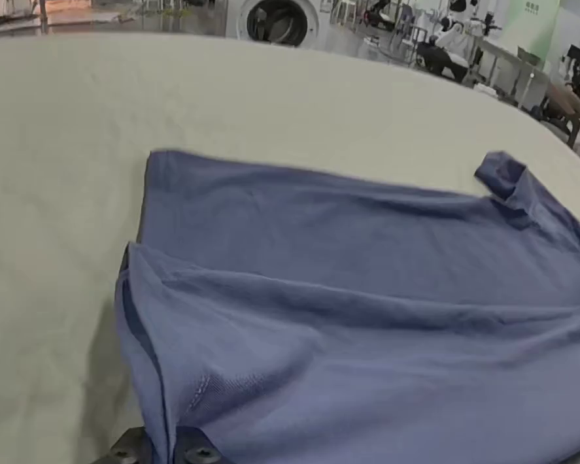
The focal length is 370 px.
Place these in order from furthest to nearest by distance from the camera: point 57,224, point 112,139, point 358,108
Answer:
point 358,108
point 112,139
point 57,224

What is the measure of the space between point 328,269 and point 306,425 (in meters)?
0.12

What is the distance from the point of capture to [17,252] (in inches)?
8.56

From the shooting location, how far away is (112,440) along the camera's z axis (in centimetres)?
15.0

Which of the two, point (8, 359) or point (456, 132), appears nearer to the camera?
point (8, 359)

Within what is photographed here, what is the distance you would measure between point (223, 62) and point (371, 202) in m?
0.50

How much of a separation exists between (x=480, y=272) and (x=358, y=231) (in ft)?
0.40

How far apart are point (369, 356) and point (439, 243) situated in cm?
15.8

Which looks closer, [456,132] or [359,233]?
[359,233]

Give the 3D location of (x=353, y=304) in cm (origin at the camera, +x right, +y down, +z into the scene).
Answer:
(4.0, 4.3, 22.8)

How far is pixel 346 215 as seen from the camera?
323 millimetres

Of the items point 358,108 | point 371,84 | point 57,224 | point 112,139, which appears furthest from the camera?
point 371,84

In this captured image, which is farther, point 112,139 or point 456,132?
point 456,132

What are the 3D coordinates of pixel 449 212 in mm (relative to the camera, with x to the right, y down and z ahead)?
(169, -22, 377)

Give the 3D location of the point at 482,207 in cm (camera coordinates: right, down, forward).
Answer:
(22.1, -3.1, 39.5)

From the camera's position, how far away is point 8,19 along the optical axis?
3989mm

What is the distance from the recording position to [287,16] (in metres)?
2.00

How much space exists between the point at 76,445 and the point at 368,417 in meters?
0.15

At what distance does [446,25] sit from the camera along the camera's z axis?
448.6 cm

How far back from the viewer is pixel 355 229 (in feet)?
1.00

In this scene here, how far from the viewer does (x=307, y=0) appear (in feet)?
6.12

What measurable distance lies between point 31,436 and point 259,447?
11.7 cm

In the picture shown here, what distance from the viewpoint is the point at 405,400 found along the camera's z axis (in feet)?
0.63
